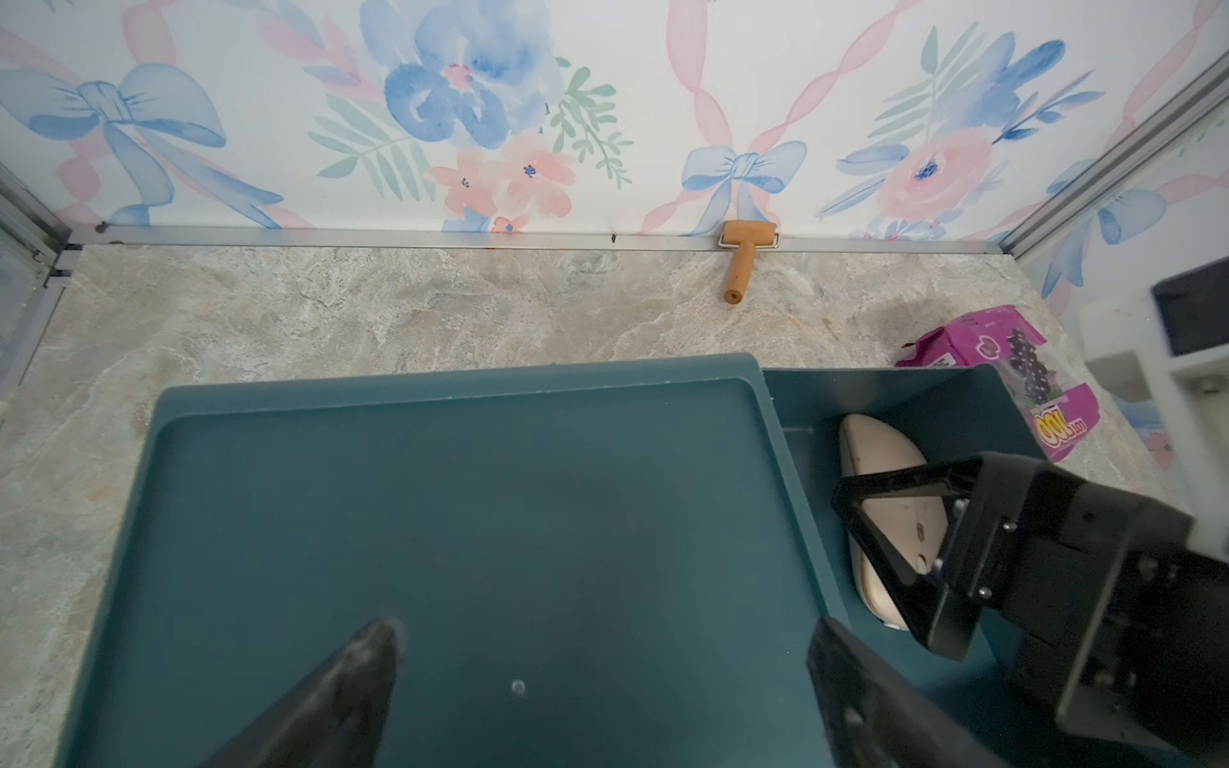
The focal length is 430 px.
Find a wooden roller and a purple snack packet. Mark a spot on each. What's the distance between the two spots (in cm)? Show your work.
Wooden roller: pixel (744, 235), depth ≈ 51.9 cm
Purple snack packet: pixel (992, 337), depth ≈ 44.5 cm
Gap across the image ≈ 26.3 cm
Depth gap = 51.9 - 44.5 = 7.4 cm
Straight-line distance = sqrt(gap across the image^2 + depth gap^2) = sqrt(26.3^2 + 7.4^2) = 27.3 cm
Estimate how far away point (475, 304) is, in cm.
42.3
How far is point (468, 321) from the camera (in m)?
0.414
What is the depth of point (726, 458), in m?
0.153
